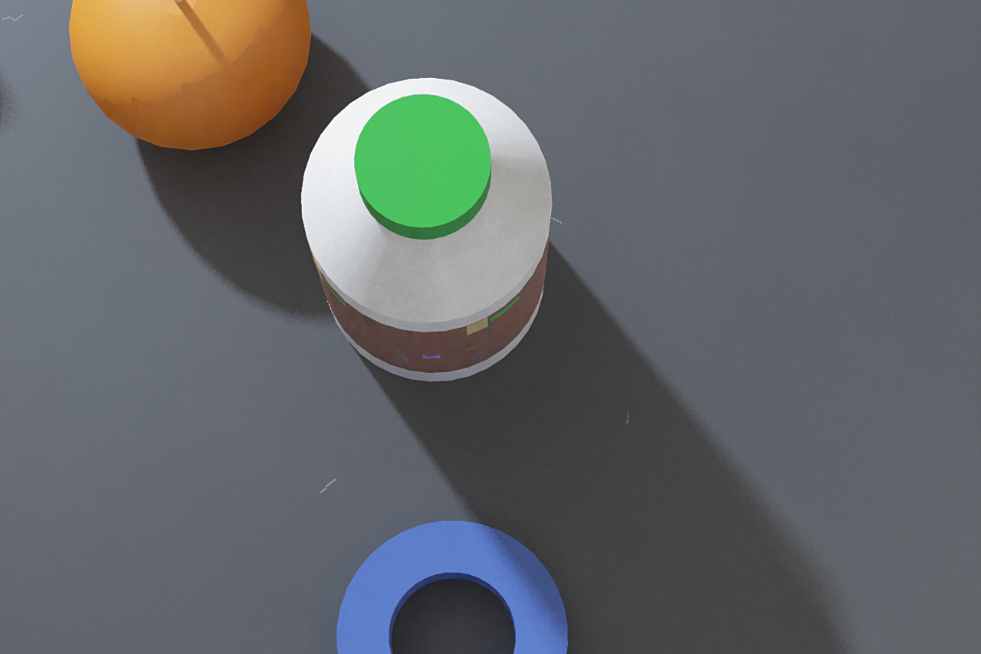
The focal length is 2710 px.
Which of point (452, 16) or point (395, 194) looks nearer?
point (395, 194)

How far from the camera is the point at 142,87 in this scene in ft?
2.210

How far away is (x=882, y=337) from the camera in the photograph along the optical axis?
712 mm

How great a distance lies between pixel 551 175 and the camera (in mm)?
720

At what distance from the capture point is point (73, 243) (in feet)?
2.351

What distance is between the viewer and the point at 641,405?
709mm

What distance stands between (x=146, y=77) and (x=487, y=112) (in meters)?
0.099

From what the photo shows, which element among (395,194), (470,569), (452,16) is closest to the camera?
(395,194)

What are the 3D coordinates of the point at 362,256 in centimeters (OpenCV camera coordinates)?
(-2.9, -1.6, 61.4)

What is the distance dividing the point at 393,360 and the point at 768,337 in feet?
0.332

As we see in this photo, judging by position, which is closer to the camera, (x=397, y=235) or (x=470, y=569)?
(x=397, y=235)

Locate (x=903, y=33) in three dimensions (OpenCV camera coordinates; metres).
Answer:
(0.111, -0.079, 0.726)

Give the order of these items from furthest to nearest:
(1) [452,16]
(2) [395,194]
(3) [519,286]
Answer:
(1) [452,16], (3) [519,286], (2) [395,194]

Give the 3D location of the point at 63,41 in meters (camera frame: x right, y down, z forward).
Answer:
(-0.115, -0.077, 0.726)

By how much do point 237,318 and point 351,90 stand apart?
0.225 feet

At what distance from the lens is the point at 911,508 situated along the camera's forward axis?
704mm

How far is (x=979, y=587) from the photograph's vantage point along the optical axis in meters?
0.700

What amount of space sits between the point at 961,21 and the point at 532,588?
19.4cm

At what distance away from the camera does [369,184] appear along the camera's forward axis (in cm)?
58.9

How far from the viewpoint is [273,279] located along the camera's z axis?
2.345 ft

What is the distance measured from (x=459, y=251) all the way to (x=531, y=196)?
0.024 m

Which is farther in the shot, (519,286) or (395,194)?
(519,286)
